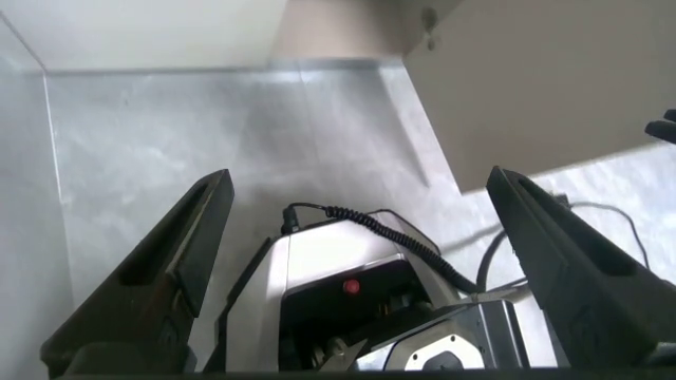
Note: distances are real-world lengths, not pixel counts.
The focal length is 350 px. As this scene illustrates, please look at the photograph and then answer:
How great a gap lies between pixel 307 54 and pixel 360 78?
0.836 feet

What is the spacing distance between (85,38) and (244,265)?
489 millimetres

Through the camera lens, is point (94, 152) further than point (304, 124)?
No

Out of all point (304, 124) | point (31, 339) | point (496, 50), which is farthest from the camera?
point (304, 124)

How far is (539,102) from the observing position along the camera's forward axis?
2.062 feet

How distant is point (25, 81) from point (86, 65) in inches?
4.39

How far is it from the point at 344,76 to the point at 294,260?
0.573 metres

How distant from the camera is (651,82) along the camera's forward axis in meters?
0.482

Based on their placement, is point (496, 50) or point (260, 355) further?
point (496, 50)

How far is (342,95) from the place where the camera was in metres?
0.914

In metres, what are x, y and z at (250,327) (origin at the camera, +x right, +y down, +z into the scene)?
(-0.123, 0.191, 0.498)

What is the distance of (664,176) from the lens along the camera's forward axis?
1.467m

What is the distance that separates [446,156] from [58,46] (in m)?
0.795

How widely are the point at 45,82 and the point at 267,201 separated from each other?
0.479 m

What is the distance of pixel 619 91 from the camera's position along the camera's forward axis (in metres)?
0.516

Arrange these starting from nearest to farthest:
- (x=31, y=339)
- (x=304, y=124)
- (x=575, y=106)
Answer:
(x=31, y=339) < (x=575, y=106) < (x=304, y=124)

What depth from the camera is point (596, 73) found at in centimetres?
53.4

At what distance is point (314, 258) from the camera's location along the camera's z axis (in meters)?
0.563

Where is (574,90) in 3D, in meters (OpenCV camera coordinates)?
(0.402, -0.179, 0.570)

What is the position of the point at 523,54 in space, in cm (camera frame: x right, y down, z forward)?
(34.4, -26.0, 62.1)

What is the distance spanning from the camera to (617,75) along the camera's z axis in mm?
511

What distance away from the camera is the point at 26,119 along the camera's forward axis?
0.557 meters

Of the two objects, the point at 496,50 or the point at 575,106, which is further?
the point at 496,50
